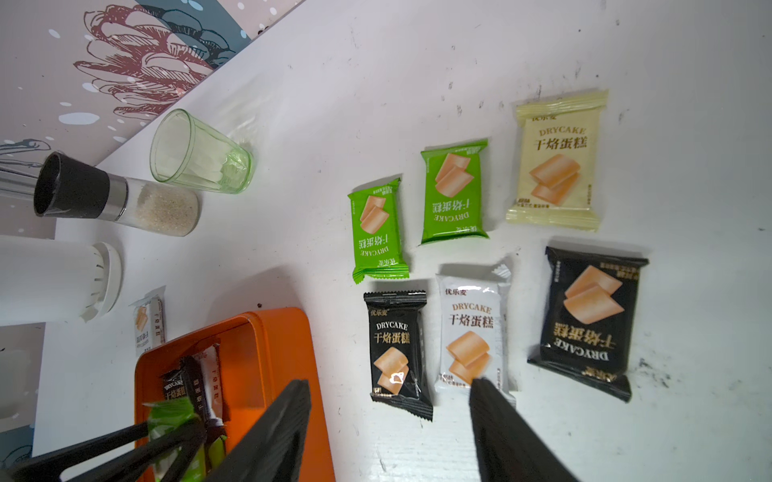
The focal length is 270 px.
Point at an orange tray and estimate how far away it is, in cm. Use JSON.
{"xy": [266, 347], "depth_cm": 21.8}
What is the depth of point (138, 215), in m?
0.32
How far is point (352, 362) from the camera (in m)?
0.24
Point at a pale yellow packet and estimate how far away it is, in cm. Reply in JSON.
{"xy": [559, 124], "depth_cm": 18.7}
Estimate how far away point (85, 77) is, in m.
0.41
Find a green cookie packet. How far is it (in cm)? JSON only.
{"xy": [454, 186], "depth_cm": 21.2}
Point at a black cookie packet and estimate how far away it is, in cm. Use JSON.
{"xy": [593, 290], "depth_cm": 16.7}
